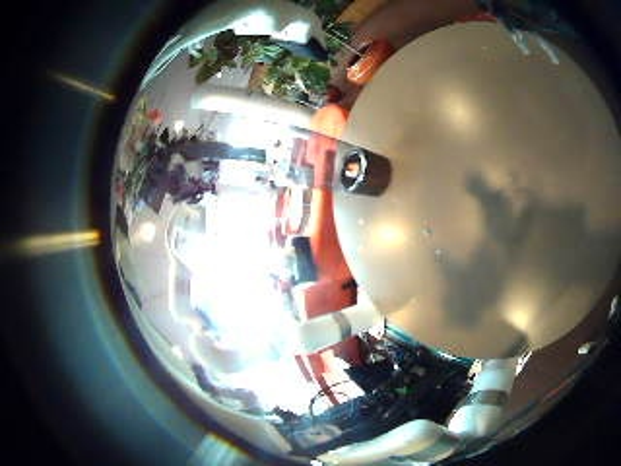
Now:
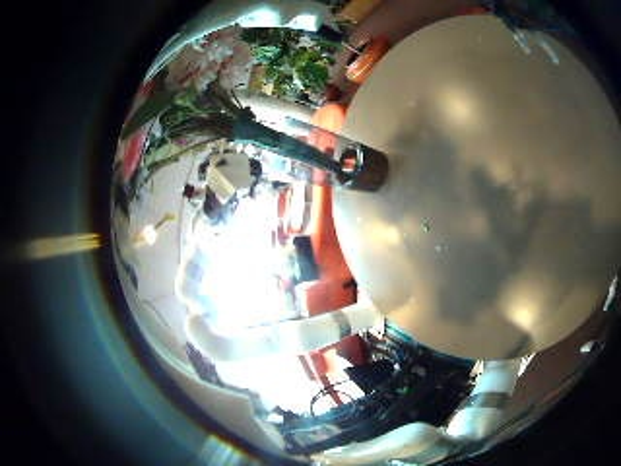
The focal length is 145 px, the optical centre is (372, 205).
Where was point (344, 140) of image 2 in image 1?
[347, 146]
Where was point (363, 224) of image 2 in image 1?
[365, 226]
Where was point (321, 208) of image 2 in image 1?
[320, 209]
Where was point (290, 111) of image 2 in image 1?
[289, 111]
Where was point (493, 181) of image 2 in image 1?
[492, 186]
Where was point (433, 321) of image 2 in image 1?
[434, 321]
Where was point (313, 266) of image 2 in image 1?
[311, 267]
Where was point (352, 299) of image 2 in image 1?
[351, 300]
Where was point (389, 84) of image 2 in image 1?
[391, 88]
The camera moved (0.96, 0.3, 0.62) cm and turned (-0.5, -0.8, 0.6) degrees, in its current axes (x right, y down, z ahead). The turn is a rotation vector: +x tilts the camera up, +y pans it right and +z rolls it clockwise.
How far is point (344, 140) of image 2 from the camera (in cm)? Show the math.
Same point in image 1: (347, 146)
Lens distortion: small
Corrected for the turn = (347, 146) rotated by (0.5, 0.8, -0.6) degrees = (348, 145)
Shift in y = 145 − 140 = 5 px, too small to triangulate
Depth ≈ 29.0 cm
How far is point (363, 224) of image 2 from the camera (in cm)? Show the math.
Same point in image 1: (365, 226)
Lens distortion: small
Corrected for the turn = (365, 226) rotated by (0.5, 0.8, -0.6) degrees = (367, 225)
Shift in x = 367 − 363 = 4 px, too small to triangulate
Depth ≈ 41.4 cm
